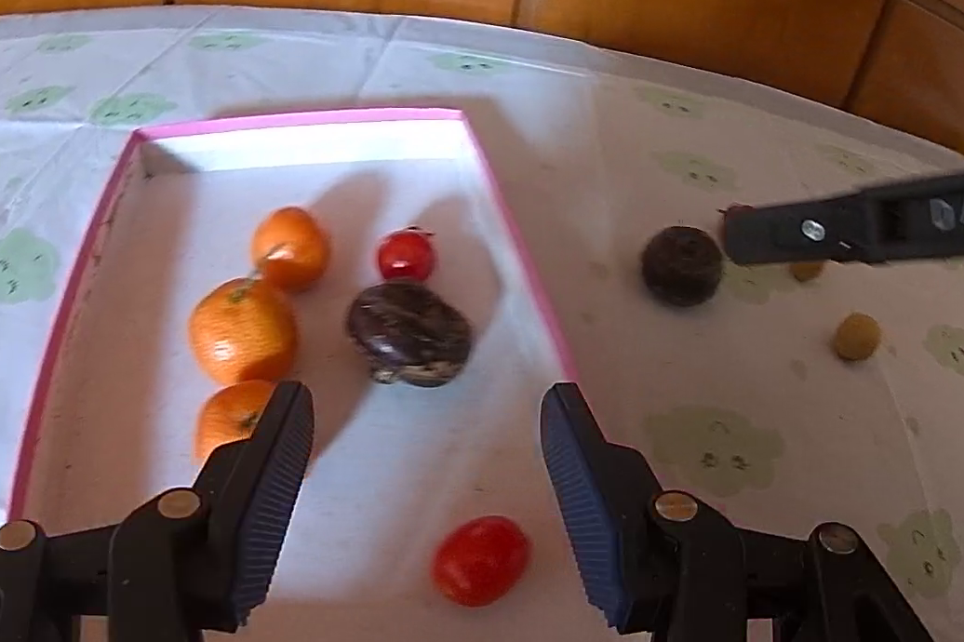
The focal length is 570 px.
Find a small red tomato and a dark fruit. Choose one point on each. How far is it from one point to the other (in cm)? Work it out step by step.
Small red tomato: pixel (483, 557), depth ≈ 14.3 cm
Dark fruit: pixel (410, 335), depth ≈ 18.8 cm
Offset across the image ≈ 6.2 cm
Depth offset = 18.8 - 14.3 = 4.5 cm
Straight-line distance = √(offset across the image² + depth offset²) = √(6.2² + 4.5²) = 7.7 cm
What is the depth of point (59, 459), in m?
0.164
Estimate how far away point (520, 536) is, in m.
0.153
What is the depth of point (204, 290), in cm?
23.8
